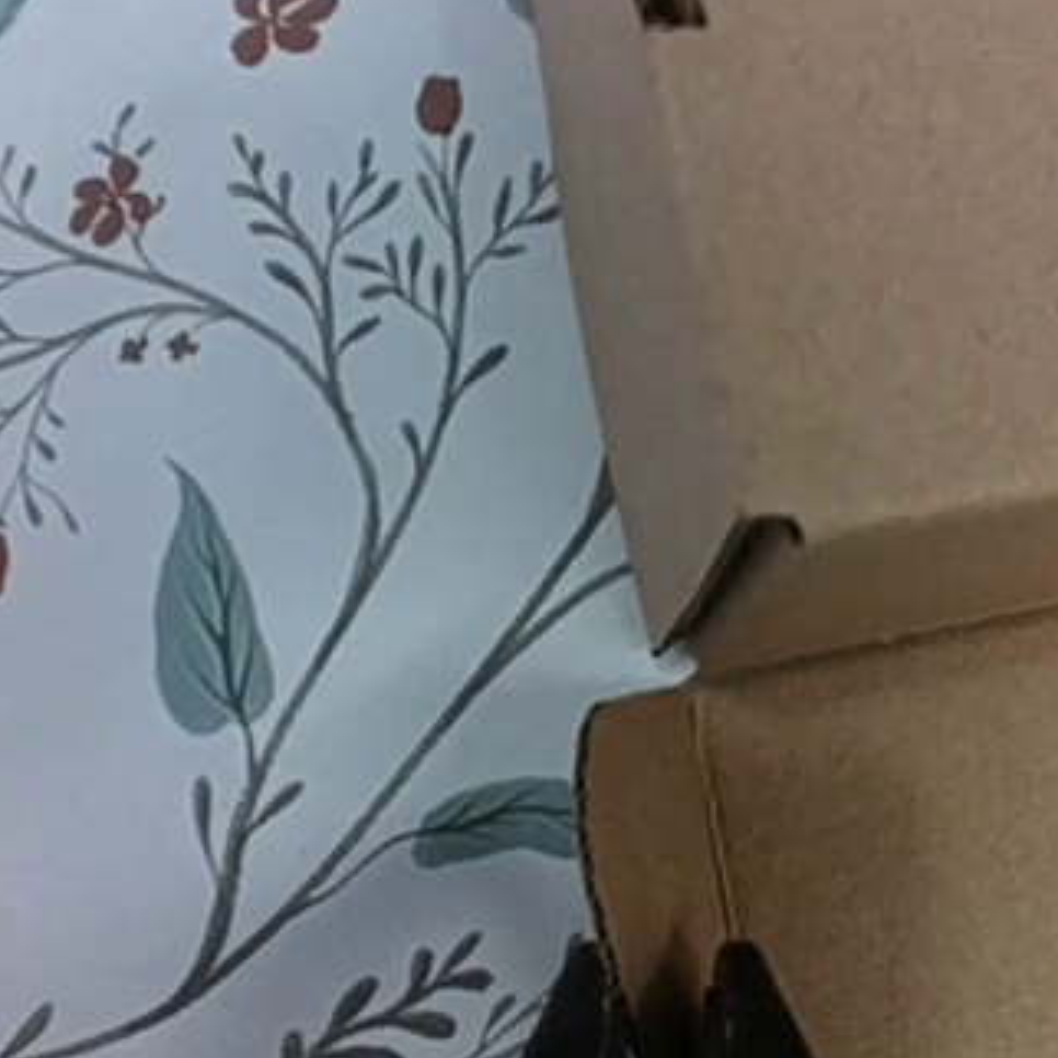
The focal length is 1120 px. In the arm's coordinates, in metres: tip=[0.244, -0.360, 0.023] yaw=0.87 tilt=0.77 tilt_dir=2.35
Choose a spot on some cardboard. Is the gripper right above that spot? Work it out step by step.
Cardboard: at (1043, 852)
Going straight down, the gripper lands at: (658, 975)
Gap right in the image ~ 0.045 m
Gap up in the image ~ 0.010 m
Image right, in the arm's axes = (cos(yaw), sin(yaw)) = (cos(0.87), sin(0.87)) = (0.645, 0.764)
Image up, in the arm's axes = (-sin(yaw), cos(yaw)) = (-0.764, 0.645)
Move = gap right * image right + gap up * image up = 0.045 * (0.645, 0.764) + 0.010 * (-0.764, 0.645) = (0.021, 0.041) m
Goal = tip + move = (0.244, -0.360) + (0.021, 0.041) = (0.265, -0.319) m
Distance to move = sqrt(0.021**2 + 0.041**2) = 0.046 m
Lined up (within 0.02 m)? 0.046 >= 0.02, so no
